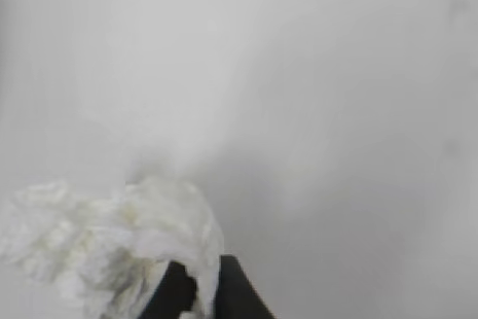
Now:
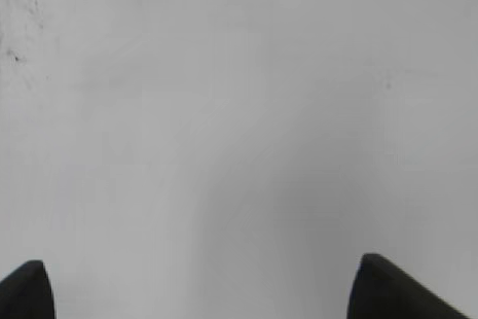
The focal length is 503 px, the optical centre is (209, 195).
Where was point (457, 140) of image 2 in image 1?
out of view
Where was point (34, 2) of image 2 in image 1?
out of view
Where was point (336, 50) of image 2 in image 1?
out of view
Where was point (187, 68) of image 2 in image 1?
out of view
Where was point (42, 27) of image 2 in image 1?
out of view
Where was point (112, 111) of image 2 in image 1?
out of view
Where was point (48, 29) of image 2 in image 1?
out of view
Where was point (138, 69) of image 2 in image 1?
out of view
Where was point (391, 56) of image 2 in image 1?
out of view
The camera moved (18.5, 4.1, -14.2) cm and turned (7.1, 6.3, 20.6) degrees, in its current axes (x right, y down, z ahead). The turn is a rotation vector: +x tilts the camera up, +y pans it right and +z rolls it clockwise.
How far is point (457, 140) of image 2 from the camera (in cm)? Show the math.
Same point in image 1: out of view, so can't triangulate
Depth ≈ 33.4 cm
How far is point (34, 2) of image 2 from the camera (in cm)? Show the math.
Same point in image 1: out of view, so can't triangulate
Depth ≈ 30.2 cm
